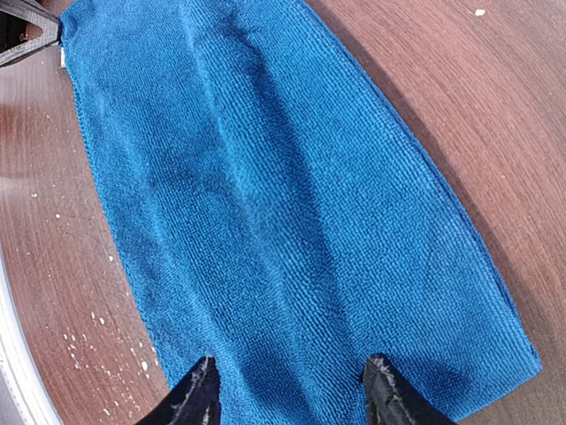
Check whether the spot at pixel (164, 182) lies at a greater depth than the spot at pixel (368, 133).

yes

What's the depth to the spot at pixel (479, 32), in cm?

9 cm

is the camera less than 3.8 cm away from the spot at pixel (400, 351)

no

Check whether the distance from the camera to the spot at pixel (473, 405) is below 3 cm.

no

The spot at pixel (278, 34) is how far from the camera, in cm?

11 cm

